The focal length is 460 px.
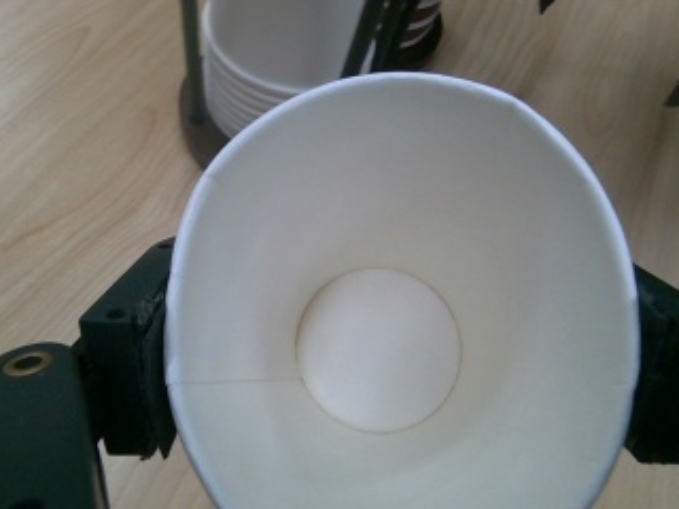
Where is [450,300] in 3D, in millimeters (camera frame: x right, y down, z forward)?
(27, 11, 113)

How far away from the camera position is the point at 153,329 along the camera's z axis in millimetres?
71

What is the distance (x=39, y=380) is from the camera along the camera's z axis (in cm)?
6.0

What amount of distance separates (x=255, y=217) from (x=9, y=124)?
7.88 inches

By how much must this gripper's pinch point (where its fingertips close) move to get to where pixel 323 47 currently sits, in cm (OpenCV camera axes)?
(-1.3, -8.0, 6.1)

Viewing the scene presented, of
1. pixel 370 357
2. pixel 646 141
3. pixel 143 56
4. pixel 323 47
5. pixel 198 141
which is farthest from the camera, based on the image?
pixel 646 141

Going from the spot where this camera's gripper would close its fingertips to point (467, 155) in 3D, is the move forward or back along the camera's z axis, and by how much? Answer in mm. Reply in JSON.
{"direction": "back", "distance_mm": 27}

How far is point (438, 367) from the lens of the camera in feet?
0.361

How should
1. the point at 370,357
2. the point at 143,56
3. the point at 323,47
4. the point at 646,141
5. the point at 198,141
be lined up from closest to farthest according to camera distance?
the point at 370,357, the point at 323,47, the point at 198,141, the point at 143,56, the point at 646,141

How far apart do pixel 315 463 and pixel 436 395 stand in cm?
3.5

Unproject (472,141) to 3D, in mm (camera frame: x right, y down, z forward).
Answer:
(23, -20, 82)

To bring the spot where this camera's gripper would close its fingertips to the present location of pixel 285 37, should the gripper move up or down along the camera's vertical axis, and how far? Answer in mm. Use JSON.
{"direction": "up", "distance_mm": 82}

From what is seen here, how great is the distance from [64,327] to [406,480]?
15.7 centimetres

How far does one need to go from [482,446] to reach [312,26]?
0.479 ft

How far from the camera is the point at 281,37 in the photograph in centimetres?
16.8

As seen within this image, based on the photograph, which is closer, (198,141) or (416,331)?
(416,331)

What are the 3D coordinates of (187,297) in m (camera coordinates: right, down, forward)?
(-0.025, 0.007, 0.075)

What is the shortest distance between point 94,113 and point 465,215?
21.0 cm

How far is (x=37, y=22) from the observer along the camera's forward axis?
0.244m

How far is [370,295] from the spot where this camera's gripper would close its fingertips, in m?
0.013

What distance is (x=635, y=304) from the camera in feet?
0.237

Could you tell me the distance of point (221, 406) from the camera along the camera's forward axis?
7.8cm

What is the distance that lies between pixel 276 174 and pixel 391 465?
0.060 m

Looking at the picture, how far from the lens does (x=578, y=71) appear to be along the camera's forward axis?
1.062 feet

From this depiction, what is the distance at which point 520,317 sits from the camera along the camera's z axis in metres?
0.089

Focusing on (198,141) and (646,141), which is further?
(646,141)

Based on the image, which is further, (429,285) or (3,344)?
(3,344)
